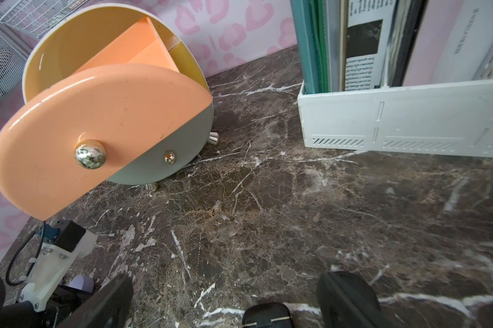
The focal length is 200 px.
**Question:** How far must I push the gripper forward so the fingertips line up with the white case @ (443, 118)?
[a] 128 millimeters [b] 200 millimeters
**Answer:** [a] 128 millimeters

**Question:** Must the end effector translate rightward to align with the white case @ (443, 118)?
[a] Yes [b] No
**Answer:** [a] Yes

